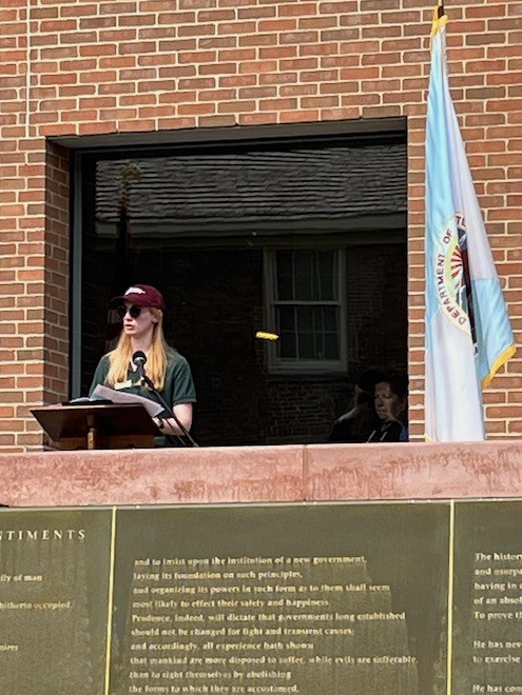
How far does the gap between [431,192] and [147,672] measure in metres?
2.90

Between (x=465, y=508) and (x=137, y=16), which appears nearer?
(x=465, y=508)

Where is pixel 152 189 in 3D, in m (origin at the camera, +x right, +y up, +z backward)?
(-0.64, 0.94, -11.10)

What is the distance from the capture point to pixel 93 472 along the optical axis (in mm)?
7886

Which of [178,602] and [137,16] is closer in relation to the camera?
[178,602]

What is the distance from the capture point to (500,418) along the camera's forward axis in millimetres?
10016

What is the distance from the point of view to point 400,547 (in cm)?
742

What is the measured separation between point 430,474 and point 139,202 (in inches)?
161

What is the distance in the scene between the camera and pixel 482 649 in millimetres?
7228

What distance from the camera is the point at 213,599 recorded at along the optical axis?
7.52 m

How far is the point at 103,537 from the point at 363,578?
1.12 metres

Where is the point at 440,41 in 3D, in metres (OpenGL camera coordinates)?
(0.88, 1.50, -9.17)

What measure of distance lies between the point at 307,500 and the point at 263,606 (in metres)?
0.48

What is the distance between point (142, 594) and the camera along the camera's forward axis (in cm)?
763

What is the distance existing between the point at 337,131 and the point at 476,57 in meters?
0.91

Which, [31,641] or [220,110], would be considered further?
[220,110]

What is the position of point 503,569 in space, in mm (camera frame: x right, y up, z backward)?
(946, -866, -7302)

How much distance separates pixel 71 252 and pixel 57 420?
10.2 ft

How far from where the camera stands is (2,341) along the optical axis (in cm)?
1071

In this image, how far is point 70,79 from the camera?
10852mm

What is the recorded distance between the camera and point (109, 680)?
7552mm
